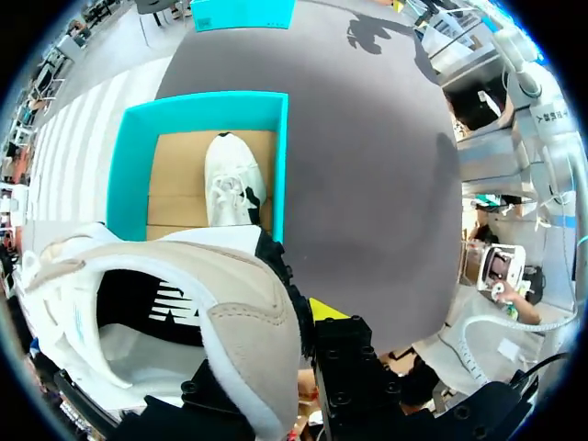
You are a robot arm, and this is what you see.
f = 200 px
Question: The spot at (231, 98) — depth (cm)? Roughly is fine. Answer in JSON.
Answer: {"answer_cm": 25}

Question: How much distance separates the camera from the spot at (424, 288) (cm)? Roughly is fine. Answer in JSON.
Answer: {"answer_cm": 47}

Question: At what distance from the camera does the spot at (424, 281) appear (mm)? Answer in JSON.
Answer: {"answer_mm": 471}

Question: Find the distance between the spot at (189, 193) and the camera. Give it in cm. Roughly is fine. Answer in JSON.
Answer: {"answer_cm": 36}

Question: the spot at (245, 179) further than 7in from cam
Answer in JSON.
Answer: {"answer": true}

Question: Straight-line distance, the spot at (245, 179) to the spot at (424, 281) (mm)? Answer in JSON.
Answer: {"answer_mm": 558}

